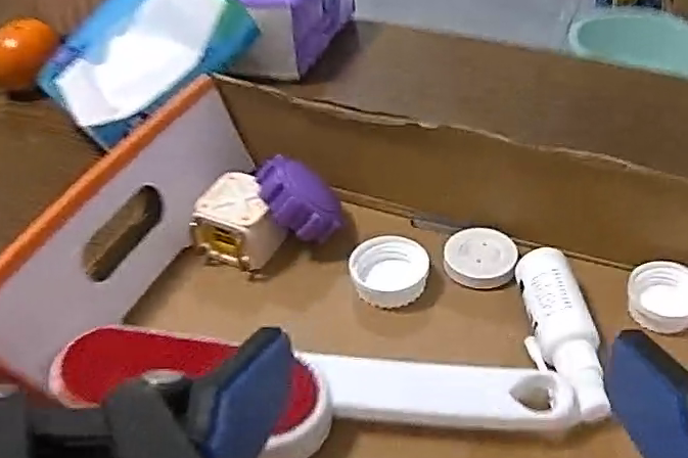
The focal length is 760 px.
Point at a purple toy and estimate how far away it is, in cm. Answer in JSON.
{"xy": [301, 212], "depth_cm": 39.5}
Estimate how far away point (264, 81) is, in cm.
57.7
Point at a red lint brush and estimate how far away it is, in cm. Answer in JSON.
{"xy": [411, 388], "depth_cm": 31.6}
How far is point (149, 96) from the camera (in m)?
0.442
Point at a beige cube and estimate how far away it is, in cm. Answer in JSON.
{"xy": [234, 220], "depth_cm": 38.8}
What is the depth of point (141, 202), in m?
0.449
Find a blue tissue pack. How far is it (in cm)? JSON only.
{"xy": [150, 46], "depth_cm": 46.1}
